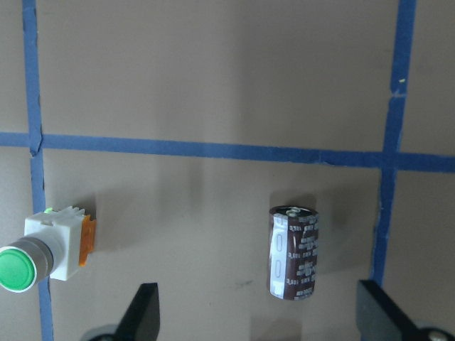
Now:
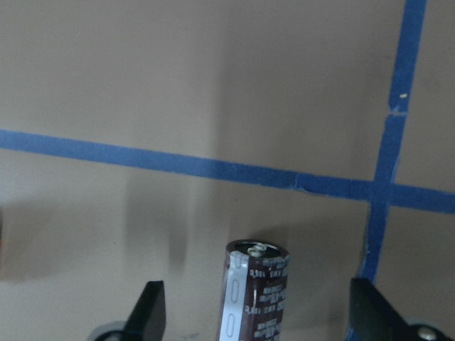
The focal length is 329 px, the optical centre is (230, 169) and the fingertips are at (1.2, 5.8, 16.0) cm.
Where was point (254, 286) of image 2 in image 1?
[294, 237]
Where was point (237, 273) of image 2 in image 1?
[280, 229]
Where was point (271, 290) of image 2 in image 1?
[306, 240]
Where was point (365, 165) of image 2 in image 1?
[374, 139]
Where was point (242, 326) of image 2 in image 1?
[286, 268]
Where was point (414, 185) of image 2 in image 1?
[416, 152]
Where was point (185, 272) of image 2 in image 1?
[239, 234]
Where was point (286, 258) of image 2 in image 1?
[316, 216]
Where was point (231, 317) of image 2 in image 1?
[278, 262]
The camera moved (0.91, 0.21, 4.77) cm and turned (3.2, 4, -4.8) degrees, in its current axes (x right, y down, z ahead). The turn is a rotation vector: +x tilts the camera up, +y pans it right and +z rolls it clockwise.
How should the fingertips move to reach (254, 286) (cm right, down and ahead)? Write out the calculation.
In image 1: (294, 237)
Lens distortion: small
With the camera's turn undone = (294, 237) rotated by (-3.2, -4, 4.8) degrees = (264, 260)
Parallax in y = 260 - 286 = -26 px
Pixels from centre = 260 - 169 = 91 px
Depth = (focal length * move down - pixels from centre * move ahead) / parallax = (329 * 0.21 - 91 * 4.77) / (-26) = (69.09 - 434.07) / (-26) = -364.98 / (-26) = 14.0 cm
Right of the camera = (x - centre x) * depth / focal length = (254 - 230) * 14.0 / 329 = 1.0 cm
Down from the camera = (y - centre y) * depth / focal length = (286 - 169) * 14.0 / 329 = 5.0 cm
Offset = (right, down, depth) - fingertips = (1.0, 5.0, 14.0) - (1.2, 5.8, 16.0) = (-0.2, -0.8, -2.0) cm
Between the fingers? maybe
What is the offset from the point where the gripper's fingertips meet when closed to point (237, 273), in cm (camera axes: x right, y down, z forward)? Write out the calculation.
In image 1: (280, 229)
Lens distortion: small
With the camera's turn undone = (280, 229) rotated by (-3.2, -4, 4.8) degrees = (251, 251)
Parallax in y = 251 - 273 = -22 px
Pixels from centre = 251 - 169 = 82 px
Depth = (focal length * move down - pixels from centre * move ahead) / parallax = (329 * 0.21 - 82 * 4.77) / (-22) = (69.09 - 391.14) / (-22) = -322.05 / (-22) = 14.6 cm
Right of the camera = (x - centre x) * depth / focal length = (237 - 230) * 14.6 / 329 = 0.3 cm
Down from the camera = (y - centre y) * depth / focal length = (273 - 169) * 14.6 / 329 = 4.6 cm
Offset = (right, down, depth) - fingertips = (0.3, 4.6, 14.6) - (1.2, 5.8, 16.0) = (-0.9, -1.2, -1.4) cm
Between the fingers? maybe
